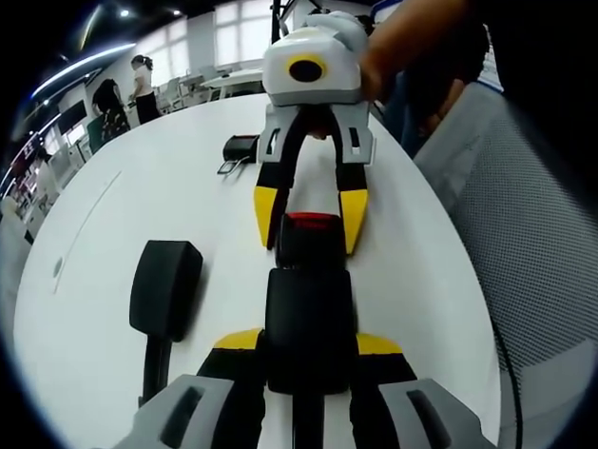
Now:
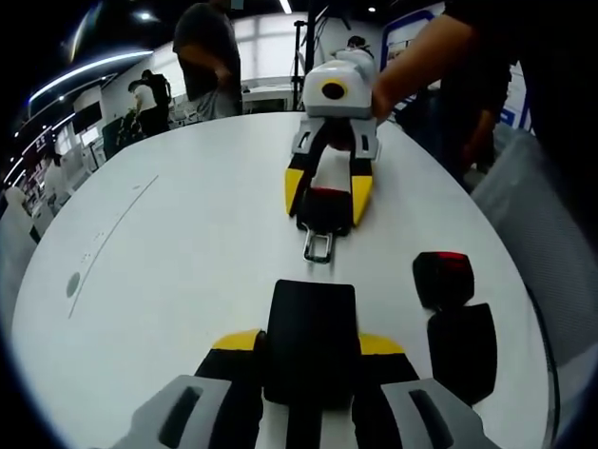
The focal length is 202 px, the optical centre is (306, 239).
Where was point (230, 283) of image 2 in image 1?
[143, 248]
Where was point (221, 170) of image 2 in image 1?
[165, 160]
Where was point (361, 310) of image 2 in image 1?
[217, 268]
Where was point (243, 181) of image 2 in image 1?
[176, 167]
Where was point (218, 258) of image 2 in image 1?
[141, 231]
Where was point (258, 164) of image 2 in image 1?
[193, 150]
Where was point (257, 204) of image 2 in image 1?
[177, 186]
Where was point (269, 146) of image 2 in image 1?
[210, 132]
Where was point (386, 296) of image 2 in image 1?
[244, 257]
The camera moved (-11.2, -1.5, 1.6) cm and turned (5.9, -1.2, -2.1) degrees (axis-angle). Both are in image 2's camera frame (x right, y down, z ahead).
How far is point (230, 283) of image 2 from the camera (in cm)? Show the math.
Match in image 1: (143, 248)
Lens distortion: too large to triangulate
Depth ≈ 15.2 cm
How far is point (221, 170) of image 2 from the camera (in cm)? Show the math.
Match in image 1: (165, 160)
Lens distortion: too large to triangulate
Depth ≈ 28.5 cm
